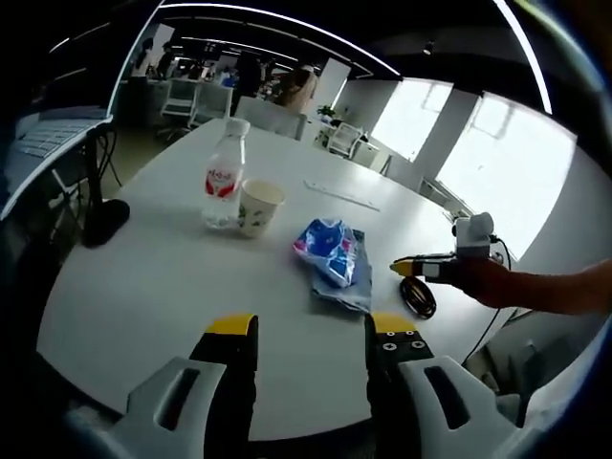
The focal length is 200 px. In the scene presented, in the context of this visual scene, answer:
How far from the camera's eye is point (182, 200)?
319 mm

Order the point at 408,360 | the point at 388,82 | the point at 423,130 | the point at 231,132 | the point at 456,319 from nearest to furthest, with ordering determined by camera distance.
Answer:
the point at 408,360 → the point at 231,132 → the point at 456,319 → the point at 423,130 → the point at 388,82

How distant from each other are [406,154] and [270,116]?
3043 mm

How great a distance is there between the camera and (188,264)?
0.232m

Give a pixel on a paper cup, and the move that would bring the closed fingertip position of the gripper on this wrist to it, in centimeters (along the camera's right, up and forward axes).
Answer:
[258,207], offset (-7.4, 8.1, 16.0)

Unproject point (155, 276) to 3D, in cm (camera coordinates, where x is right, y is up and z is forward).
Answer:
(-19.7, -6.1, 19.2)

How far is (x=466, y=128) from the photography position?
2.072 metres

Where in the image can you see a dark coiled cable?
(418, 297)

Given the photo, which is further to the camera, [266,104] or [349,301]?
[266,104]

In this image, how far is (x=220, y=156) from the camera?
24.1 cm

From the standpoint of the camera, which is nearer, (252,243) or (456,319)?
(252,243)

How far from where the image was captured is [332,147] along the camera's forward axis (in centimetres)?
328.8

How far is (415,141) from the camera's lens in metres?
3.068

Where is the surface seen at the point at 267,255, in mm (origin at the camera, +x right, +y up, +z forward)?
(-71, -44, 311)

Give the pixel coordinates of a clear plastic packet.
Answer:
(331, 247)

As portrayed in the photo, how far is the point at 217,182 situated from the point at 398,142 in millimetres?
4057

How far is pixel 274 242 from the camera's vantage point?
34.4cm

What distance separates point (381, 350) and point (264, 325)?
181 millimetres

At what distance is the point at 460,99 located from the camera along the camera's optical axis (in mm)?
2089

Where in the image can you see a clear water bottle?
(223, 184)

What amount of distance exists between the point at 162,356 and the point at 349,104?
660.9 centimetres
